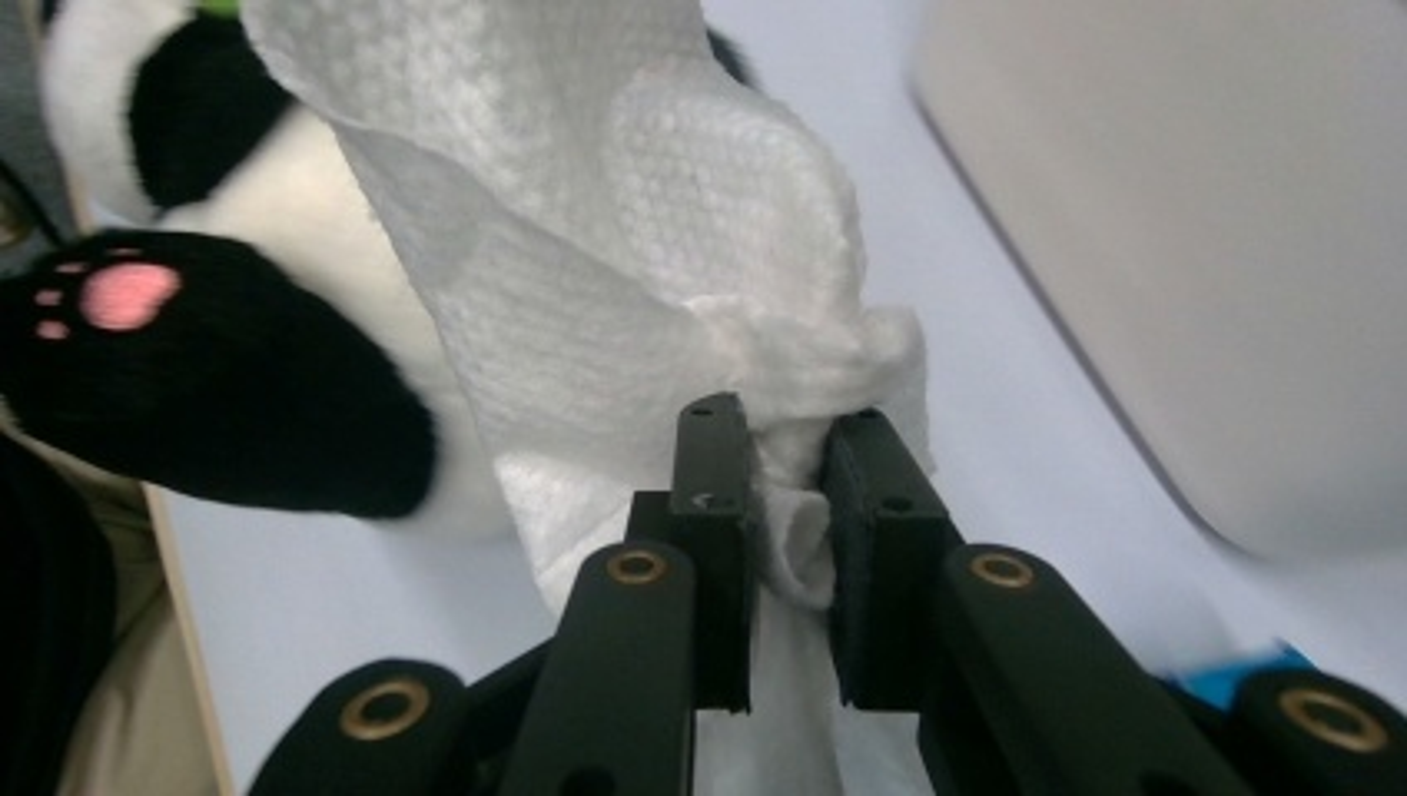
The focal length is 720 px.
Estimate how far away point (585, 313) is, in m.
0.092
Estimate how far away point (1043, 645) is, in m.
0.057
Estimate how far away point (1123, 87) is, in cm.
20.0
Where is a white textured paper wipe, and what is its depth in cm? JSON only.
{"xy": [612, 203], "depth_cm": 9.7}
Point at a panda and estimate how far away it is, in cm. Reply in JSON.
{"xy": [220, 363], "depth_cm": 12.4}
